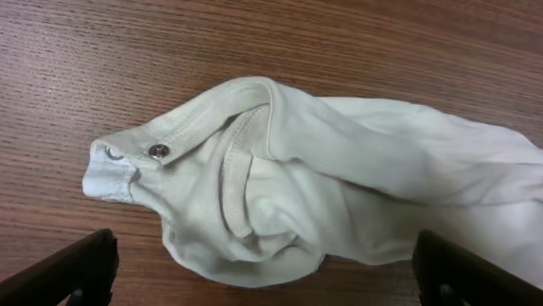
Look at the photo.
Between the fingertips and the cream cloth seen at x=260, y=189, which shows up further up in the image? the cream cloth seen at x=260, y=189
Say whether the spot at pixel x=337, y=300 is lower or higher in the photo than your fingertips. lower
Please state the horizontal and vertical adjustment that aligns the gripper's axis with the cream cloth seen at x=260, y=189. left 4 millimeters, then down 24 millimeters
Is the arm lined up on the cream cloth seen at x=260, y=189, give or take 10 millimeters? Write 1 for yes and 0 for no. 0
